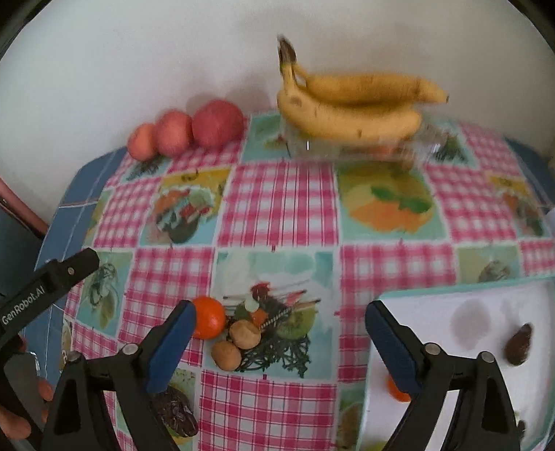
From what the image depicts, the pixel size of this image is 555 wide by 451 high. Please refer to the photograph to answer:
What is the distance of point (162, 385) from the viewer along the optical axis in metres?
0.061

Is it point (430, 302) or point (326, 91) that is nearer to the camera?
point (430, 302)

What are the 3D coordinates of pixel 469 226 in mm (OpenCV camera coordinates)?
(211, -3, 178)

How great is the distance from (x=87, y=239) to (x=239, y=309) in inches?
12.45

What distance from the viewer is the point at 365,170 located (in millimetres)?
245

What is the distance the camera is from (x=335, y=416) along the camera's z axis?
12.8 cm

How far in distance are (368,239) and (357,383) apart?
13.1cm

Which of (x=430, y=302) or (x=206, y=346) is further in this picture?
(x=206, y=346)

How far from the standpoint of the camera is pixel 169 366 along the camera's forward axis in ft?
0.232

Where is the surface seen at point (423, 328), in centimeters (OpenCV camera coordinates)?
(12.7, 8.6, 14.7)

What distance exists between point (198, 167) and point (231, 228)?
129 mm

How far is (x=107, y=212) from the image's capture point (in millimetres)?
301

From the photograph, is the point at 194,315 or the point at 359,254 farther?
the point at 359,254

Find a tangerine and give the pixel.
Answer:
(395,391)

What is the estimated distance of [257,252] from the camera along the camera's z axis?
21.3cm

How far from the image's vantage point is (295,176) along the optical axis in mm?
257

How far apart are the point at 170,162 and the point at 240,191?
0.541 feet

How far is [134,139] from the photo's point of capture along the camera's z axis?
31.2 cm

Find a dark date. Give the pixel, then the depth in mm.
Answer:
[176,409], 128 mm

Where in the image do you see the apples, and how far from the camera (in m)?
(218, 124), 0.279 m
